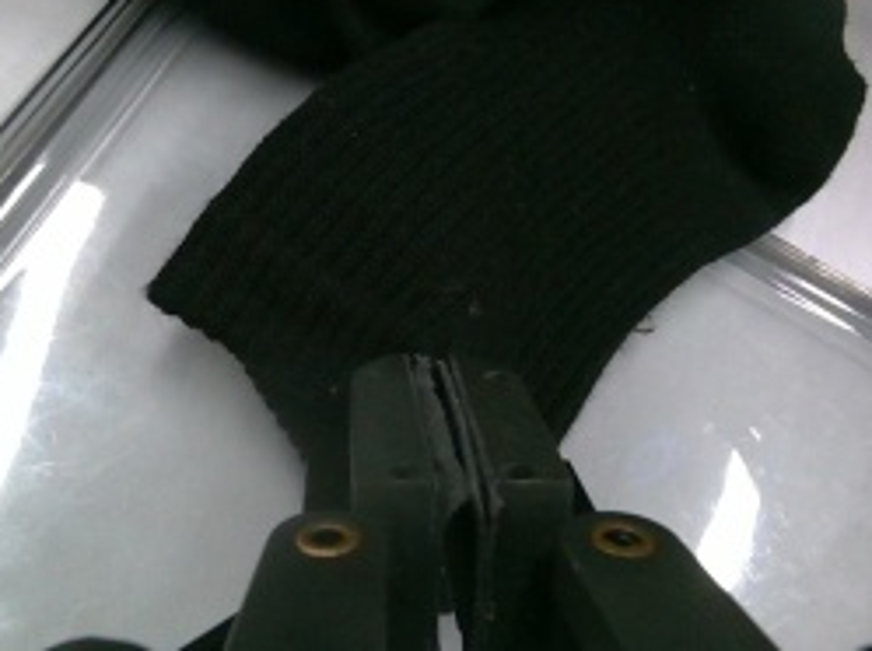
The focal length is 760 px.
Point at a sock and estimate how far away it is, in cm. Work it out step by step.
Position in the image: (523, 176)
Opposite edges: (407, 36), (642, 313)
Apparent size = √((642 − 407)² + (313 − 36)²) = 363 px
Actual size ≈ 5.9 cm
Distance = focal length × actual size / apparent size = 760 × 5.9 / 363 = 12.4 cm
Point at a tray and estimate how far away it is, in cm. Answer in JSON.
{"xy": [838, 477], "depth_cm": 15.5}
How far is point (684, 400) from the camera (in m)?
0.15
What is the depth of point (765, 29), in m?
0.15
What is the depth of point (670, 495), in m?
0.14
